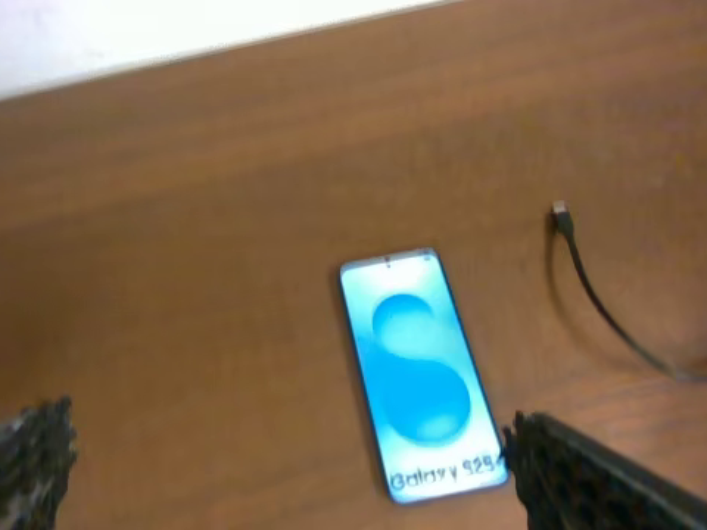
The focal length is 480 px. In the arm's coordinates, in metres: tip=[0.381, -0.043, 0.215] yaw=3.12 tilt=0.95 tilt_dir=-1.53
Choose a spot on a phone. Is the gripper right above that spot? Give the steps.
Phone: at (432, 417)
Spot straight below the gripper: (328, 493)
Gap right in the picture ≈ 0.067 m
Gap up in the picture ≈ 0.043 m
Picture right, in the arm's axes = (cos(yaw), sin(yaw)) = (cos(3.12), sin(3.12)) = (-1.000, 0.022)
Picture up, in the arm's axes = (-sin(yaw), cos(yaw)) = (-0.022, -1.000)
Move = gap right × picture right + gap up × picture up = 0.067 × (-1.000, 0.022) + 0.043 × (-0.022, -1.000) = (-0.068, -0.042) m
New position = tip + move = (0.381, -0.043) + (-0.068, -0.042) = (0.313, -0.085) m
Length of the move = √((-0.068)² + (-0.042)²) = 0.080 m
Lined up (within 0.02 m)? 0.080 ≥ 0.02, so no
